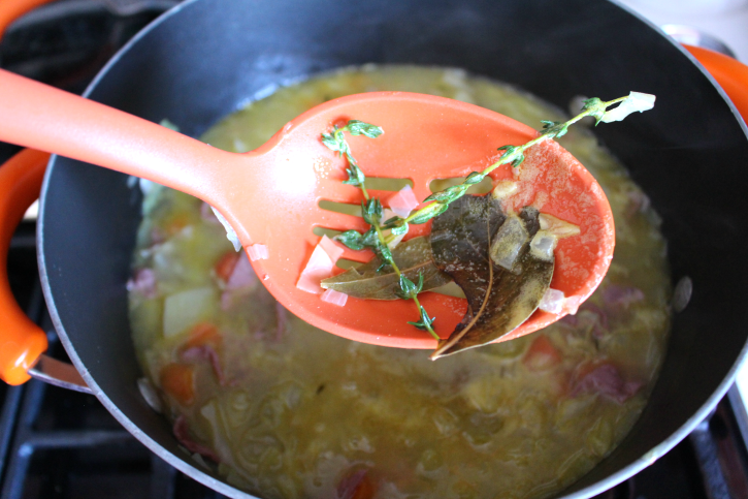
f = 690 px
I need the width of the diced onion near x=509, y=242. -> about 0.3 inches
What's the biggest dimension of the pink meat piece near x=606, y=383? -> about 0.9 inches
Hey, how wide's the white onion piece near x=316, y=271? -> about 0.3 inches
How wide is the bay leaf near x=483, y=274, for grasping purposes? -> about 1.3 inches
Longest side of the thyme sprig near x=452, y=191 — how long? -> about 3.9 inches
